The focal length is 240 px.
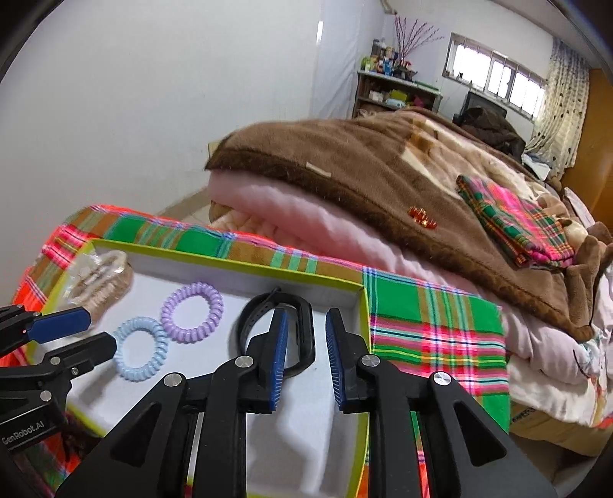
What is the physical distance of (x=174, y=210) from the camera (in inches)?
37.73

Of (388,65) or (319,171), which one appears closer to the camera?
(319,171)

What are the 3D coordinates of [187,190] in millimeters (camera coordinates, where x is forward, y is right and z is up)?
(966, -541, 310)

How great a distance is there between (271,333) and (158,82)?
96.6 cm

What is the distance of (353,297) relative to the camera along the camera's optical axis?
0.562ft

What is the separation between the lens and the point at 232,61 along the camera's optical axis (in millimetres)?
739

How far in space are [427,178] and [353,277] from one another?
1.161 ft

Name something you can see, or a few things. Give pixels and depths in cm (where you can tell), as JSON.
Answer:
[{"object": "brown blanket", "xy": [383, 176], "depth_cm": 36.8}, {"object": "tray", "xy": [230, 264], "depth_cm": 17.3}, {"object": "blue tie", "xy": [142, 354]}, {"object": "black wristband", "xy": [303, 333], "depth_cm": 15.5}, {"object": "pink quilt", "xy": [307, 226], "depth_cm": 31.7}, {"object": "purple tie", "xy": [192, 312]}]

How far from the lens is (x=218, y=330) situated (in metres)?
0.164

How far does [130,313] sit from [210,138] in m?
1.003

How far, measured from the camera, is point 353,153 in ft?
1.219

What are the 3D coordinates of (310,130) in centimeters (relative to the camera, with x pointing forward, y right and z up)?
(39.0, 1.1, 23.3)

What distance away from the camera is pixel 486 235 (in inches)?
13.64

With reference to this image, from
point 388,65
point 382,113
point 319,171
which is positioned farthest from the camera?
point 388,65

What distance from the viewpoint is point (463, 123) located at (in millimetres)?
1407

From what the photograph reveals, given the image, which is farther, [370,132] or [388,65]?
[388,65]

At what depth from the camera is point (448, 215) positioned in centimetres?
37.1

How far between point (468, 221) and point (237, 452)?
0.474 meters
